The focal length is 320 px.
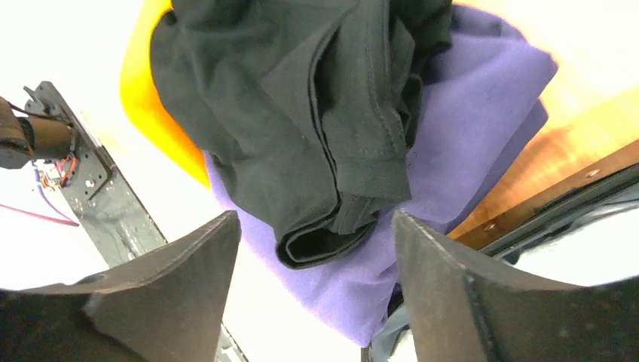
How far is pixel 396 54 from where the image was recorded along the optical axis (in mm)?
162

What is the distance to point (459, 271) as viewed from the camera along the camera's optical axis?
0.08 m

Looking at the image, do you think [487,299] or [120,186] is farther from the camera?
[120,186]

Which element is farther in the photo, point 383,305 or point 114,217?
point 114,217

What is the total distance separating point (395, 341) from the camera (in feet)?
1.01

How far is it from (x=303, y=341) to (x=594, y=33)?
46.0 centimetres

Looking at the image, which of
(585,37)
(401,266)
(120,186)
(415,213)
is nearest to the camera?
(401,266)

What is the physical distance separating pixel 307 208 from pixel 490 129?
124 mm

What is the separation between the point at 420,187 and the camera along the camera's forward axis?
0.20m

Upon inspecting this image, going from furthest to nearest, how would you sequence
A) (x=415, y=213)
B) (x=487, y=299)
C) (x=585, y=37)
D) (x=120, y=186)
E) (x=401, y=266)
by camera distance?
(x=120, y=186) > (x=585, y=37) > (x=415, y=213) > (x=401, y=266) > (x=487, y=299)

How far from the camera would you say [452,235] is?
34.9 centimetres

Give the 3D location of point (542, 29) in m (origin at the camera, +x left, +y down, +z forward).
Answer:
(-0.222, -0.146, 0.312)

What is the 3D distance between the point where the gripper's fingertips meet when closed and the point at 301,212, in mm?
77

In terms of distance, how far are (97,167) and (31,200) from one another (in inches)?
6.84

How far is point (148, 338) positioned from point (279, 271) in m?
0.19

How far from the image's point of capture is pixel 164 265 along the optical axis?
8.4 centimetres

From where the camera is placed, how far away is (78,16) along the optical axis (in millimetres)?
492

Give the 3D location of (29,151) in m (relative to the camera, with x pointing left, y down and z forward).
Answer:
(0.383, -0.037, 0.428)

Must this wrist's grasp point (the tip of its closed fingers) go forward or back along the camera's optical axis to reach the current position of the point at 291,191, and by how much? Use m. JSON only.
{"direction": "forward", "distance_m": 0.089}

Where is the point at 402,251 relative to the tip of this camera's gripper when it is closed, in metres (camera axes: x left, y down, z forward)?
(-0.042, 0.012, -0.017)

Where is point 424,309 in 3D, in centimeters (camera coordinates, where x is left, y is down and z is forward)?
(-3.6, 4.3, 10.7)

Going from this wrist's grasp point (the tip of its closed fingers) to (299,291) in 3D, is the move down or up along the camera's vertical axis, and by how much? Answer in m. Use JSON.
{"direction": "down", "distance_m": 0.067}

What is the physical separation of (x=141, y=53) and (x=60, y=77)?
29.2 cm

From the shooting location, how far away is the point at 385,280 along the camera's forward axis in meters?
0.22

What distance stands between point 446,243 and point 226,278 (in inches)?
3.34

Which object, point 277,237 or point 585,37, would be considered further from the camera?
point 585,37

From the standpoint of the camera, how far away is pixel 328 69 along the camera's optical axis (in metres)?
0.17
